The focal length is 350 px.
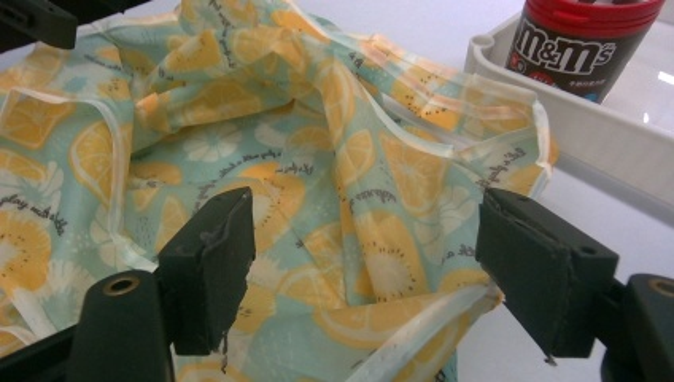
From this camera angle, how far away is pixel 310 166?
0.206m

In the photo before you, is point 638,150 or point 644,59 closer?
point 638,150

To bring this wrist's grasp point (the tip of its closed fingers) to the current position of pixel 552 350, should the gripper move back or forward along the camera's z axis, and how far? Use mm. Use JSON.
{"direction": "back", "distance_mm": 42}

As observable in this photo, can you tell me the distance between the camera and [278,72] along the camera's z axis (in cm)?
21.3

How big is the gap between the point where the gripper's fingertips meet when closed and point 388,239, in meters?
0.048

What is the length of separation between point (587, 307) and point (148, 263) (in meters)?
0.173

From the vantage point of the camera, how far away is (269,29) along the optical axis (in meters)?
0.214

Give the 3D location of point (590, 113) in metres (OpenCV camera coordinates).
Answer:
(0.136, -0.041, 0.184)

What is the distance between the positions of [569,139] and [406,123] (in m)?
0.095

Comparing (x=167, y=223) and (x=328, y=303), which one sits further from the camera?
(x=167, y=223)

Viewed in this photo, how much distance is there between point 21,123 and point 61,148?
0.023 m

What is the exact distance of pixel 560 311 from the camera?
0.224ft

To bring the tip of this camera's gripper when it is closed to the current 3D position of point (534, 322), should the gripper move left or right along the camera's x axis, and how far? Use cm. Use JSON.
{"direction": "right", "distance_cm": 3.5}

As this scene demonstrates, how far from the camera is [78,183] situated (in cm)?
17.3

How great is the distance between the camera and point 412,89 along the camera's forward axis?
215 millimetres

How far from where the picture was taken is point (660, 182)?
0.177m

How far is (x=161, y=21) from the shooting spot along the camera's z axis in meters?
0.263

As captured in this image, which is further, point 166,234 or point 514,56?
point 514,56

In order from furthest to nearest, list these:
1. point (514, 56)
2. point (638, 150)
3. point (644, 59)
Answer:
point (644, 59), point (514, 56), point (638, 150)

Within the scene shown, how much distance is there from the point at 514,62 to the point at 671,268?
0.136 metres

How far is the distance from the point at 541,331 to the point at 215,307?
0.226ft

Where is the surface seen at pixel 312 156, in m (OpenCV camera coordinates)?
(-0.015, -0.021, 0.211)

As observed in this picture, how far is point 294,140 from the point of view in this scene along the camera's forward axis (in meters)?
0.220

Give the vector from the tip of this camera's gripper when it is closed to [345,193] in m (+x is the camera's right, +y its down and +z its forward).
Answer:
(-0.004, -0.005, 0.058)

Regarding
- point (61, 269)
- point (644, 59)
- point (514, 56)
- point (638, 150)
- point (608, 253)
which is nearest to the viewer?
point (608, 253)

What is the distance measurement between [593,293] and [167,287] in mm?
82

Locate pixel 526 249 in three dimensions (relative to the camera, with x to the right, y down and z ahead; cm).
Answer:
(4.3, 1.3, 7.7)
